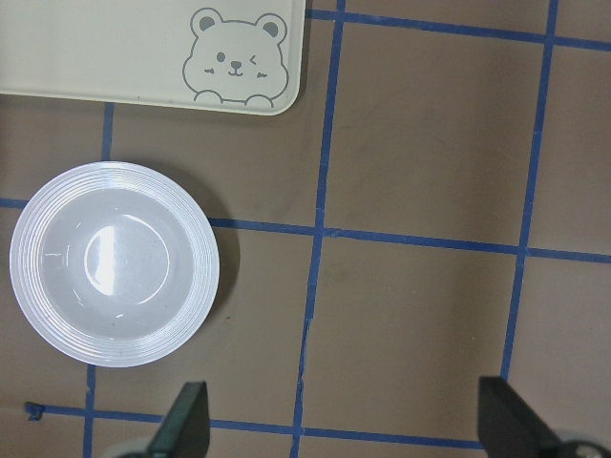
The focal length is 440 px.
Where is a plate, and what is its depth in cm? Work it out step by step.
Location: (115, 252)
Opposite edges: (10, 264), (218, 264)
Span in pixels = 218 - 10 = 208 px
Actual span: about 22.2 cm
Distance = focal length * actual span / span in pixels = 440 * 22.2 / 208 = 47.0 cm
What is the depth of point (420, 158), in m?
0.506
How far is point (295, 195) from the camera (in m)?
0.506
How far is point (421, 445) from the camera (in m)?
0.534
